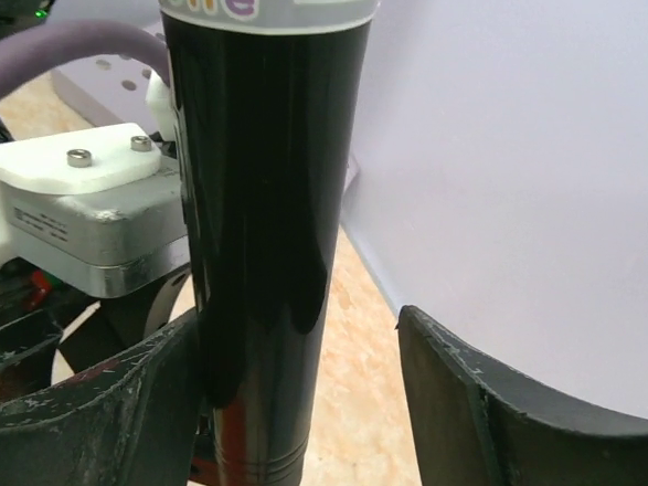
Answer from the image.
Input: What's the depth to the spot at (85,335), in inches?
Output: 7.5 inches
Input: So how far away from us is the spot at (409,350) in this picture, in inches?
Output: 5.2 inches
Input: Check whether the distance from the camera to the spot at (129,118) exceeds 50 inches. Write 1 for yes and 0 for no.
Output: 0
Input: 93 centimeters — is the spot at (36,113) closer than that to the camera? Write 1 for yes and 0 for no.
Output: 1
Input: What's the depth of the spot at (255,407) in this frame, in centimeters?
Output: 12.2 centimeters
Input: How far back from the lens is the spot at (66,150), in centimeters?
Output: 12.1 centimeters
